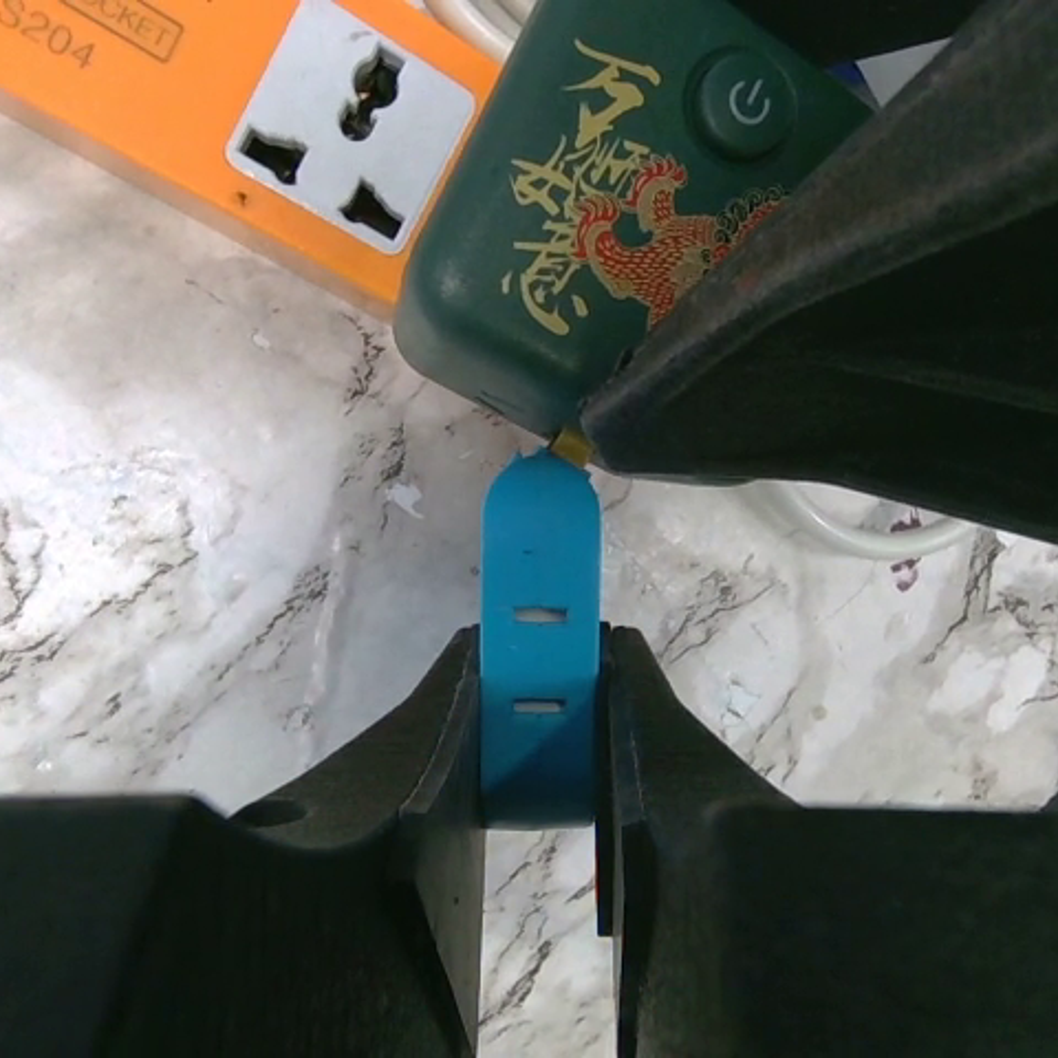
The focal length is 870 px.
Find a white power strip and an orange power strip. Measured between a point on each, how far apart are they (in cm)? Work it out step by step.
White power strip: pixel (358, 155), depth ≈ 15.5 cm
Orange power strip: pixel (300, 122), depth ≈ 15.2 cm
Gap across the image ≈ 1.0 cm
Depth gap = 15.5 - 15.2 = 0.3 cm
Straight-line distance = √(gap across the image² + depth gap²) = √(1.0² + 0.3²) = 1.0 cm
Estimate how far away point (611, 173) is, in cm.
10.6
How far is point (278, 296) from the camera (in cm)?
18.2
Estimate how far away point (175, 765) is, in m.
0.177
